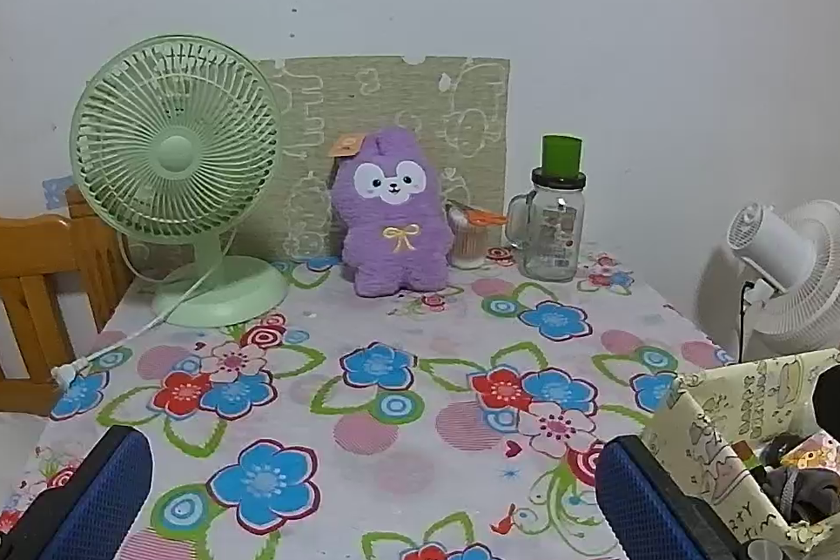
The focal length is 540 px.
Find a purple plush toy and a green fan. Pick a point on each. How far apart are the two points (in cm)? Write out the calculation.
Purple plush toy: at (386, 198), depth ~ 64.9 cm
Green fan: at (173, 131), depth ~ 46.2 cm
Offset across the image ~ 20.7 cm
Depth offset = 64.9 - 46.2 = 18.7 cm
Straight-line distance = sqrt(offset across the image**2 + depth offset**2) = sqrt(20.7**2 + 18.7**2) = 27.9 cm
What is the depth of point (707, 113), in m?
0.762
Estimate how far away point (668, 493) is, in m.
0.081
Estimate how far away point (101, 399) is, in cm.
46.3
